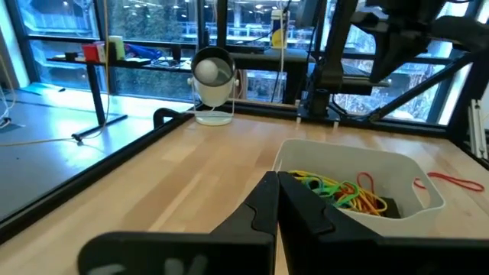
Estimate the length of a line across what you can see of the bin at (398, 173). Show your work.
Physical span ≈ 20.5 cm
Opposite edges: (299, 139), (435, 220)
Span in pixels = sqrt((435 - 299)^2 + (220 - 139)^2) = 158 px
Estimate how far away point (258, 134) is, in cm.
63.6
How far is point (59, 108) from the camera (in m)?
3.700
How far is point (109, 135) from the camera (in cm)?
298.4
